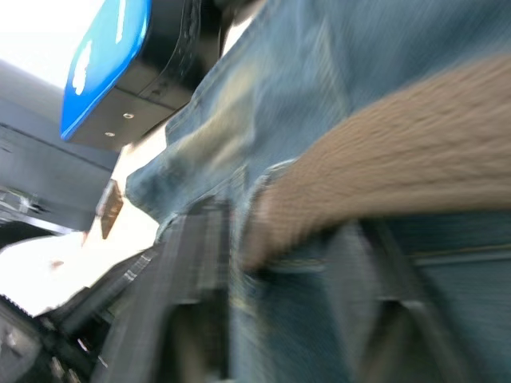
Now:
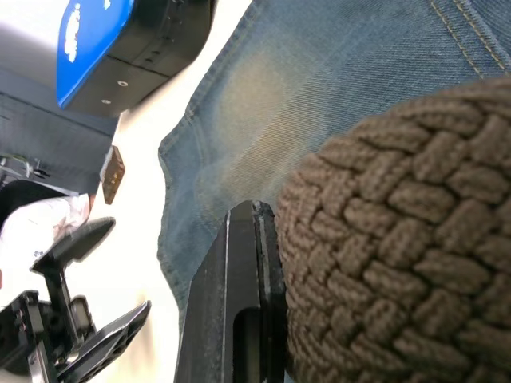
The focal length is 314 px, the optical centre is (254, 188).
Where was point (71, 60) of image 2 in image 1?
[78, 93]
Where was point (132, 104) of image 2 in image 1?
[135, 138]
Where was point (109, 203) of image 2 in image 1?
[104, 237]
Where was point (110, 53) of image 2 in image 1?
[118, 83]
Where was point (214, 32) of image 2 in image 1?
hidden
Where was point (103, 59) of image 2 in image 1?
[110, 90]
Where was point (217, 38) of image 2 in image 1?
hidden
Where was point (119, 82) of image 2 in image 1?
[124, 114]
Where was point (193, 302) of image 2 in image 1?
on the gripper
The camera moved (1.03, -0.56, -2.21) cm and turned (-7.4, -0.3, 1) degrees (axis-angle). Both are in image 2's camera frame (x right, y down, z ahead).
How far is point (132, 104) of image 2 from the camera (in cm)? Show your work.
In image 1: (135, 138)
Lens distortion: small
Without the rotation = (135, 138) rotated by (7.4, 0.3, -1) degrees = (132, 98)
Parallax in y = 98 - 104 = -6 px, too small to triangulate
Estimated depth ~ 51.2 cm
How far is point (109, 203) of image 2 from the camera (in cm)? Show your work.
In image 1: (104, 237)
Lens distortion: small
Without the rotation = (104, 237) rotated by (7.4, 0.3, -1) degrees = (108, 199)
Parallax in y = 199 - 203 = -4 px, too small to triangulate
Estimated depth ~ 56.0 cm
